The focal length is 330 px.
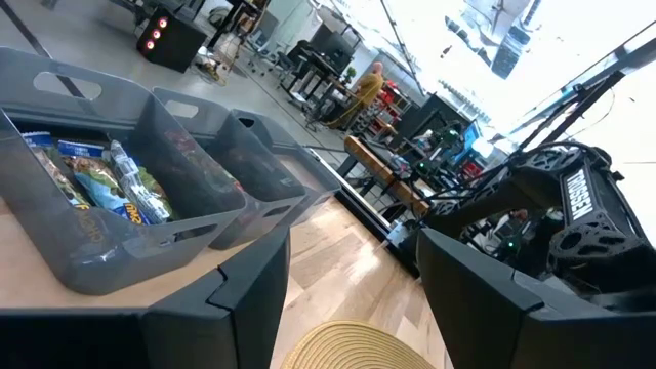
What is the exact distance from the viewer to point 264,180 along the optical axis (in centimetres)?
48.1

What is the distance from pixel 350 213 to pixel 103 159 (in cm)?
55.1

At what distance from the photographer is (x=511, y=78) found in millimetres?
4178

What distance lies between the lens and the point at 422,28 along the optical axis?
14.150 feet

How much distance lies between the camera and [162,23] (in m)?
2.915

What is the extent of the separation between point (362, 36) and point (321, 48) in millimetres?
752

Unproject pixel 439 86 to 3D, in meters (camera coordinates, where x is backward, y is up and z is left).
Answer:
(-4.396, 1.337, -1.440)

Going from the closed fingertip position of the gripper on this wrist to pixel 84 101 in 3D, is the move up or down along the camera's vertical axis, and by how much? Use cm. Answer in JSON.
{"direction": "up", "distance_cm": 10.3}

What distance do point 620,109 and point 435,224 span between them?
374.9 centimetres

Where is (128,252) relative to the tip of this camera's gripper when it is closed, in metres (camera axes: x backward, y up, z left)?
(-0.127, -0.028, 0.155)

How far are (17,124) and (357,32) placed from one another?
15.595 feet

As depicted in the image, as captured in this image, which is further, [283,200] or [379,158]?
[379,158]

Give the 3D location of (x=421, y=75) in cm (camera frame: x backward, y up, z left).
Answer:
(-445.3, 150.5, -122.4)

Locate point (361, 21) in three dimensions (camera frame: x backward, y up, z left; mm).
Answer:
(-4498, 2263, -415)

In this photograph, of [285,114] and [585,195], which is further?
[285,114]

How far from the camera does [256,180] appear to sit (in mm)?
485

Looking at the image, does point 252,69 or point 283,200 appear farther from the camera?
point 252,69

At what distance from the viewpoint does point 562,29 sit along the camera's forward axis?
3.588 metres

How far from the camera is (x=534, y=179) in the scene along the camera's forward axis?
18.40 inches

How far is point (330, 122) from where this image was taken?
13.786 ft

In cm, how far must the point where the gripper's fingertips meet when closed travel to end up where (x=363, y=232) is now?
65.5

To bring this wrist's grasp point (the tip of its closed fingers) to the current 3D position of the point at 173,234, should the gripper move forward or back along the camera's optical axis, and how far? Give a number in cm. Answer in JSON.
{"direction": "forward", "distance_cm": 15.2}

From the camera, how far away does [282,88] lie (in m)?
4.334

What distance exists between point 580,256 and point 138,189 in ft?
1.217

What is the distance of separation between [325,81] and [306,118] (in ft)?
1.688

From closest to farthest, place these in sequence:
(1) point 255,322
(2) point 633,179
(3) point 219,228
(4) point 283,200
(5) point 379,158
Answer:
(1) point 255,322 → (3) point 219,228 → (4) point 283,200 → (5) point 379,158 → (2) point 633,179

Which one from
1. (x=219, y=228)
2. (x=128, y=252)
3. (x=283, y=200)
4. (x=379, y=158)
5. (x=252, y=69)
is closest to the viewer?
(x=128, y=252)
